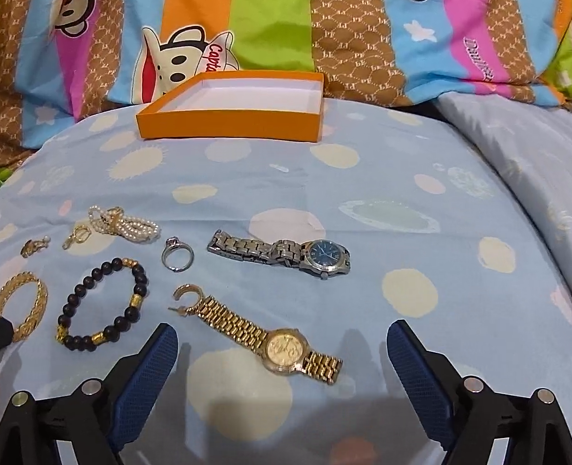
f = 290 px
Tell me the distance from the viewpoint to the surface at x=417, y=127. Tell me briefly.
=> 33.2 cm.
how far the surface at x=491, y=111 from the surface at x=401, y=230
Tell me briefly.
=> The distance is about 30.5 cm.
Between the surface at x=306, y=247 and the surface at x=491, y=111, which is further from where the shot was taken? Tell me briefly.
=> That's the surface at x=491, y=111.
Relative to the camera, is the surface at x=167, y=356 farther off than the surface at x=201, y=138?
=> No
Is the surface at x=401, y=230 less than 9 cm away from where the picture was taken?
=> No
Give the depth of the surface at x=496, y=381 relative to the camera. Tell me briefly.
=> It's about 10.6 cm away.
